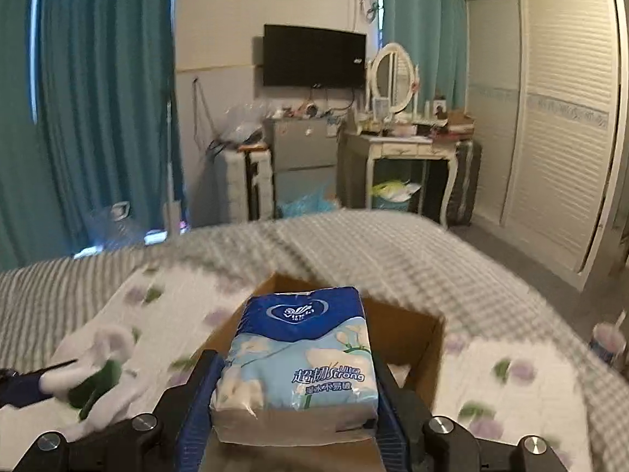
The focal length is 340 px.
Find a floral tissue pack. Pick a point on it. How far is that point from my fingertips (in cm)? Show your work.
Where the fingertips would meet: at (295, 364), depth ≈ 12.9 cm
Floral tissue pack: at (297, 379), depth ≈ 9.8 cm
Forward = object depth - fingertip depth = 9.8 - 12.9 = -3.1 cm
Right of the fingertips ≈ 0.0 cm
Down from the fingertips ≈ -0.4 cm
Straight-line distance = √(forward² + right² + down²) = √((-3.1)² + 0.0² + (-0.4)²) = 3.1 cm
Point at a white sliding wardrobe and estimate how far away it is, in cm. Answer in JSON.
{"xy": [521, 113], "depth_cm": 179.8}
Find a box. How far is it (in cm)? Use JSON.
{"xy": [406, 337], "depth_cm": 39.2}
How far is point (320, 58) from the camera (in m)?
1.889
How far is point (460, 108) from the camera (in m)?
2.314
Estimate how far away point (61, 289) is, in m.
0.508
